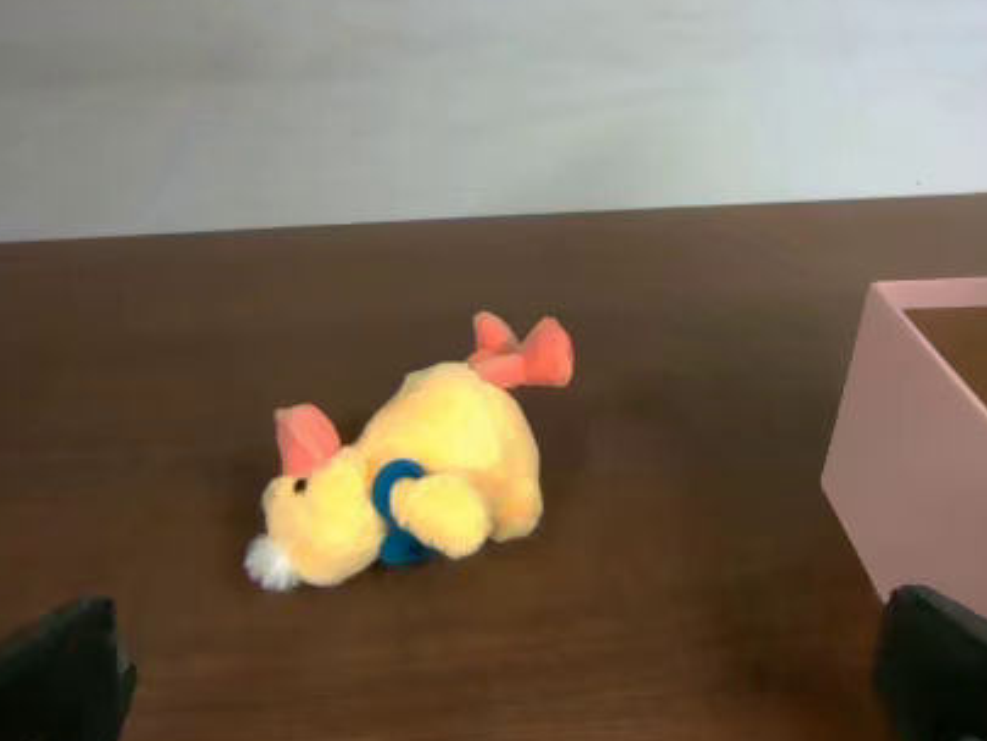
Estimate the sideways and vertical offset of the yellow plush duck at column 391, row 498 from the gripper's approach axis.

Left: 45 mm, down: 108 mm.

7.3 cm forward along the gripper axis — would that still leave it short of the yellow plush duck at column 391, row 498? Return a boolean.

True

